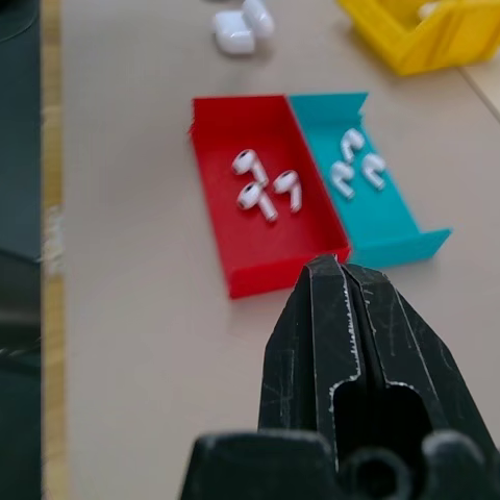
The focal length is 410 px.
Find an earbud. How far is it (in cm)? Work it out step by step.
Position in the image: (251, 197)
Opposite edges: (240, 191), (274, 207)
Size in pixels = sqrt((274 - 240)**2 + (207 - 191)**2) = 38 px
Real size ~ 2.5 cm
Distance from the camera = focal length * real size / size in pixels = 410 * 2.5 / 38 = 27.0 cm
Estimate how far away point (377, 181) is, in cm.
31.6
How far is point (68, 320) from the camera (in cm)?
22.4
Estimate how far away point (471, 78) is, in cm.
44.2
